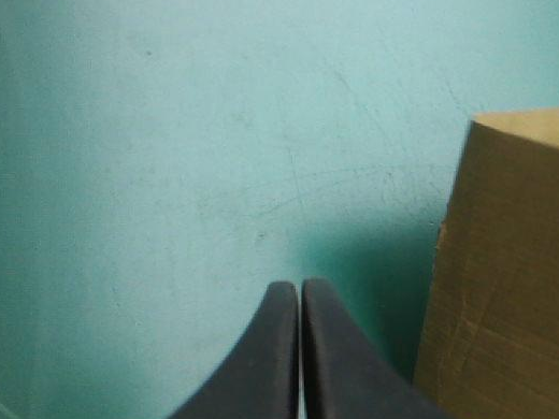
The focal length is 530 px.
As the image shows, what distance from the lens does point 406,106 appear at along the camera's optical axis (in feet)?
1.359

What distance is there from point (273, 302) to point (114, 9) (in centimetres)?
31.3

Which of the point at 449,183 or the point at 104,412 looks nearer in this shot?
the point at 104,412

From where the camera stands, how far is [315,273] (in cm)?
34.5

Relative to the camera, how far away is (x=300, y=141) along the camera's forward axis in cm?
37.2

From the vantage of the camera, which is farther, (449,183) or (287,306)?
(449,183)

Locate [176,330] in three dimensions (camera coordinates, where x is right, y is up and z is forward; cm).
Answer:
(-5.8, -6.8, 30.6)

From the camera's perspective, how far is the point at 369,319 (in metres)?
0.347

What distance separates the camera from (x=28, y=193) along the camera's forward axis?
0.990 ft

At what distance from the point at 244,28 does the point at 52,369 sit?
25.5cm

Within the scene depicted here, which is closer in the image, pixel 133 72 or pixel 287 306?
pixel 287 306

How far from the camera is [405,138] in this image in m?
0.404

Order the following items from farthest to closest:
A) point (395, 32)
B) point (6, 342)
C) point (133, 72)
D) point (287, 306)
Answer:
point (395, 32) > point (133, 72) > point (6, 342) > point (287, 306)

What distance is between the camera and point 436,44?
44.6 cm

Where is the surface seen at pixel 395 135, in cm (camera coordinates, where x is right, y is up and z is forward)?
(8.8, 5.6, 40.1)

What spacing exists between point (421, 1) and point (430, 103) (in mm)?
103

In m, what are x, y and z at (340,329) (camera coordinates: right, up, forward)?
(0.011, -0.021, 0.094)

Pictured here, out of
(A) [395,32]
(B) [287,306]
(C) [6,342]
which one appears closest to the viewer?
(B) [287,306]

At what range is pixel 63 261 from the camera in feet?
0.976

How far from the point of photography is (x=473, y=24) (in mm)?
469

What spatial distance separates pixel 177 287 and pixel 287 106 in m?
0.149

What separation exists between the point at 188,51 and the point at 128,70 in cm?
4.4

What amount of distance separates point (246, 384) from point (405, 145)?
1.138 feet
